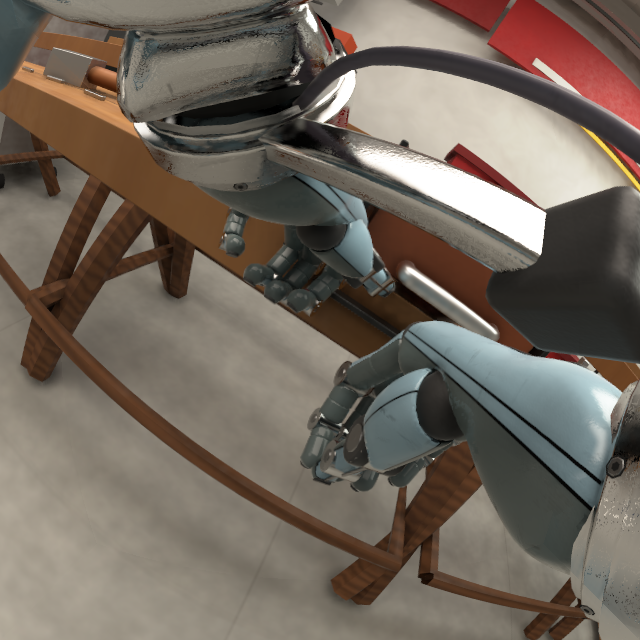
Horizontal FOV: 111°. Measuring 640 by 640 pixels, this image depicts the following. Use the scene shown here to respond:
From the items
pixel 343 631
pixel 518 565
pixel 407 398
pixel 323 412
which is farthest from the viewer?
pixel 518 565

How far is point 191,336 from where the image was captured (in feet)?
4.544

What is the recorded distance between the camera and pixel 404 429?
0.105 meters

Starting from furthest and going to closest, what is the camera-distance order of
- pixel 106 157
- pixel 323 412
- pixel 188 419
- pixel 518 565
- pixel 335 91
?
1. pixel 518 565
2. pixel 188 419
3. pixel 106 157
4. pixel 323 412
5. pixel 335 91

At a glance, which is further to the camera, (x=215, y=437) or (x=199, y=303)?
(x=199, y=303)

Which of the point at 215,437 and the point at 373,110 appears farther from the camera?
the point at 373,110

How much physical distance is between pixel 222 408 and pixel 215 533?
1.604 feet

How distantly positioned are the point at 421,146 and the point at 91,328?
3021 mm

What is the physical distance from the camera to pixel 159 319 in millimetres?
1351

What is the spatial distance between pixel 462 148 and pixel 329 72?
83.95 inches

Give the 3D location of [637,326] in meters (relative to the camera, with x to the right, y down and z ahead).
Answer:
(0.035, 0.001, 0.024)

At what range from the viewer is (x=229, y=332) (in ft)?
5.080

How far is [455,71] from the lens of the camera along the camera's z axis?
0.031 metres

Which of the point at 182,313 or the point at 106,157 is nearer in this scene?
the point at 106,157

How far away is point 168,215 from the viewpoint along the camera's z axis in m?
0.299

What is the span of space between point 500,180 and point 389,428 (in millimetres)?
2146

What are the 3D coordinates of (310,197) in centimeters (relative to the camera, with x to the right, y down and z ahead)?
(-0.3, -3.8, 9.9)

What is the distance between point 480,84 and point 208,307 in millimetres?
3119

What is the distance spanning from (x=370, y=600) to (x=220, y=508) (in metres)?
0.551

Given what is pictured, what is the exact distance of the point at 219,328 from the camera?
153.1cm

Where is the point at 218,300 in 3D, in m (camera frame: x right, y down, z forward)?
(-0.540, -0.104, 1.701)

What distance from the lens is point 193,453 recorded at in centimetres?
64.4

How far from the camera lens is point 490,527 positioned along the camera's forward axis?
4.323 ft
